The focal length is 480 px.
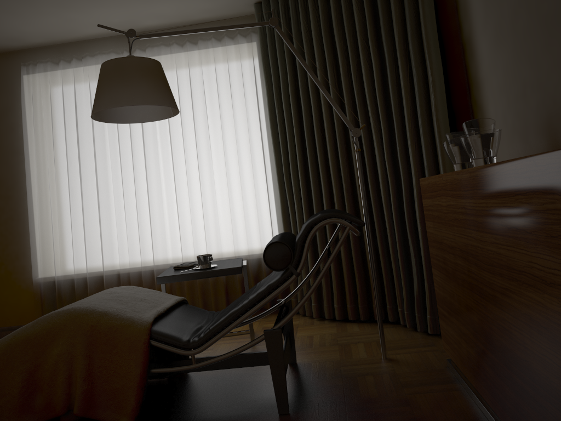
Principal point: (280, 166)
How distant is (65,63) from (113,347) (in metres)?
2.90

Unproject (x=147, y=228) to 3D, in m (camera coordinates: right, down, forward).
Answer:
(-1.10, 0.51, 3.99)

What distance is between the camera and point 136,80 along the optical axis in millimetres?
2396

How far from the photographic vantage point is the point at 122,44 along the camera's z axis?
4.19 metres

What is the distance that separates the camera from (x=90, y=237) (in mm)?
4002

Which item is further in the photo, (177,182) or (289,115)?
(177,182)

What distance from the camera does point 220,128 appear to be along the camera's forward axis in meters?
3.99

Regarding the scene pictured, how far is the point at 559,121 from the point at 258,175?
2450 millimetres

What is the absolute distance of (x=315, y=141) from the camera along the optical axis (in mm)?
3465

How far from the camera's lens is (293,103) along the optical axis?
3.60 metres

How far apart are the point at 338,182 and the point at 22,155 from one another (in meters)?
2.78

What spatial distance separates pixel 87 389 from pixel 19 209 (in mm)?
2644

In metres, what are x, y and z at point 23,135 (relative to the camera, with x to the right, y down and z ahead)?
(-2.19, -0.27, 4.13)

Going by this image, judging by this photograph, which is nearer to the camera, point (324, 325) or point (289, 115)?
point (324, 325)

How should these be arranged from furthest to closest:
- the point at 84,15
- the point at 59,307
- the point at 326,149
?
the point at 59,307 > the point at 84,15 > the point at 326,149

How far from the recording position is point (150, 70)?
2458 millimetres

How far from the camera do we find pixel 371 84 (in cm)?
312

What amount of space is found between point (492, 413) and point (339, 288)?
1.67 m

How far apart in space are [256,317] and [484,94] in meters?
1.70

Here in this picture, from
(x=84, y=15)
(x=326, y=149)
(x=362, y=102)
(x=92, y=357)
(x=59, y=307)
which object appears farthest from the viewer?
(x=59, y=307)

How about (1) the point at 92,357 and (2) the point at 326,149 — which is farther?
(2) the point at 326,149

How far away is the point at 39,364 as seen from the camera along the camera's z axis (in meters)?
2.08

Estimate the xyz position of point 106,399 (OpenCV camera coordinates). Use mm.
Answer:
(-736, 980, 2041)
